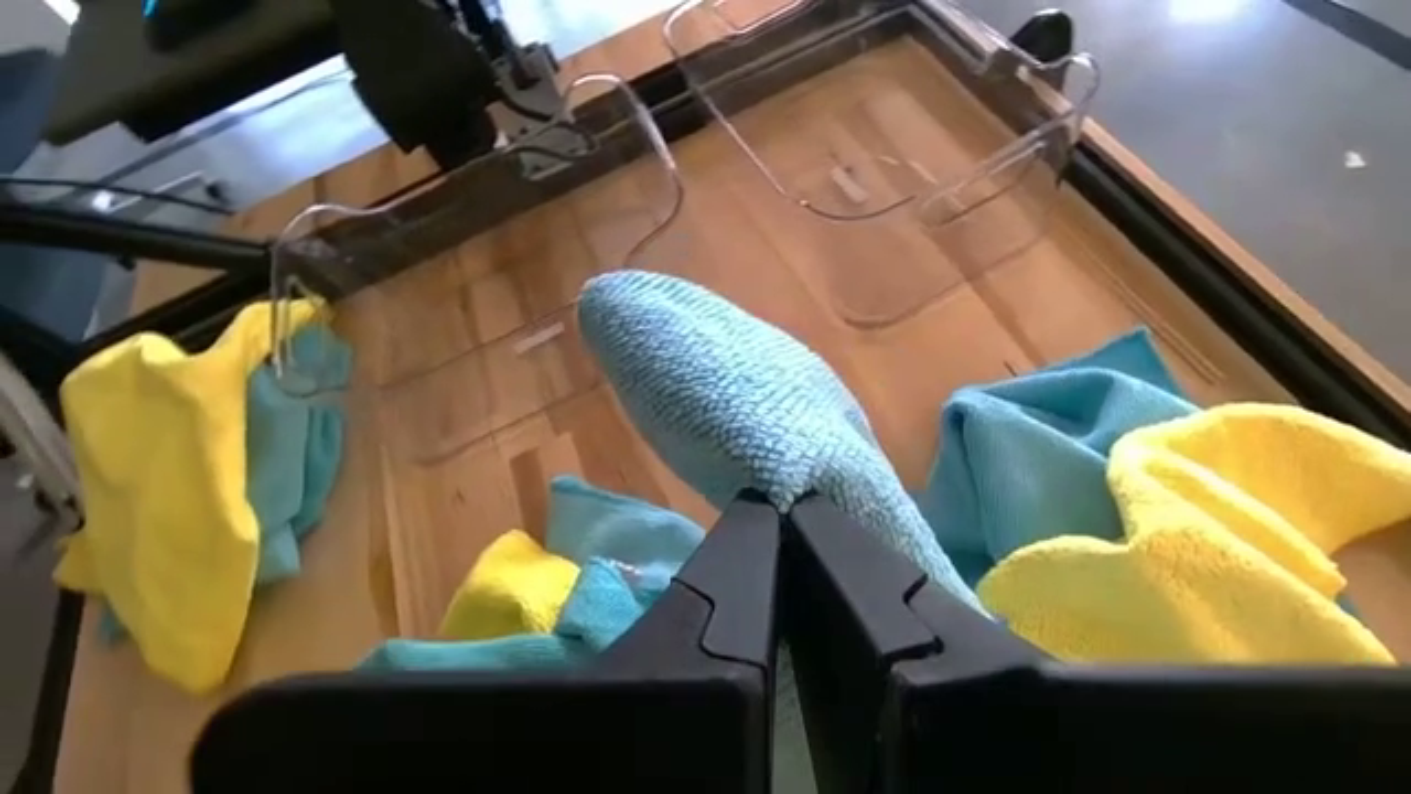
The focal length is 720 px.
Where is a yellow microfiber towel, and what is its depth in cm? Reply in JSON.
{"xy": [164, 550], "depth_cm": 40.7}
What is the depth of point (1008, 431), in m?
0.32
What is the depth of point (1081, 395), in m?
0.35
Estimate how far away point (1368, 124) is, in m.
1.44
